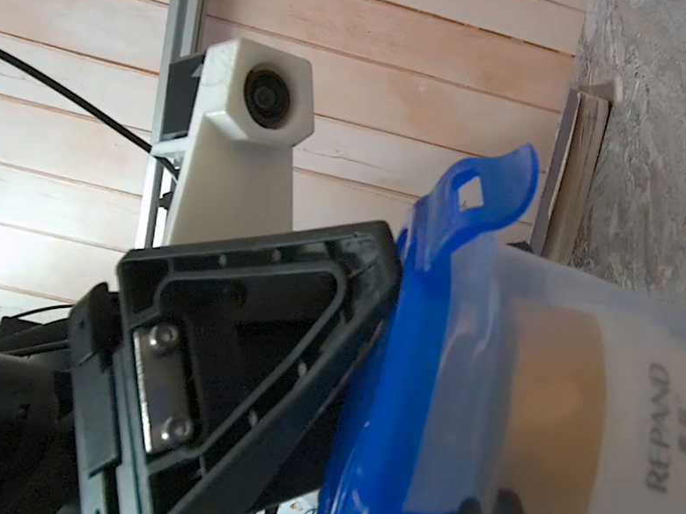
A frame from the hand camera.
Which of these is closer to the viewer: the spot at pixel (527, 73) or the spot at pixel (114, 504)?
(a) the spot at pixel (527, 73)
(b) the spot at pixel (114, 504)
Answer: b
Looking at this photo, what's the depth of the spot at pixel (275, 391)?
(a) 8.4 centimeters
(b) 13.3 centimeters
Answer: b
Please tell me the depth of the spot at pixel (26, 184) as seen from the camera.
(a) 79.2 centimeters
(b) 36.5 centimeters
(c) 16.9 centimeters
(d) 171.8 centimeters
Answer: a
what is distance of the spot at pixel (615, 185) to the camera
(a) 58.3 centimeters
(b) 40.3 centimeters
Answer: b
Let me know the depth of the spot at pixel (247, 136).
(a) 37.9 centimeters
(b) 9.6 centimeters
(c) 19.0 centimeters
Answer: c
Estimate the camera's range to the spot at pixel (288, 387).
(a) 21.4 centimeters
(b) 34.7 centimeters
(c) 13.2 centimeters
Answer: c
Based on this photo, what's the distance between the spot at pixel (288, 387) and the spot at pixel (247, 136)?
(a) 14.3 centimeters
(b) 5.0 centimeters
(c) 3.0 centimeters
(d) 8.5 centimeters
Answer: d
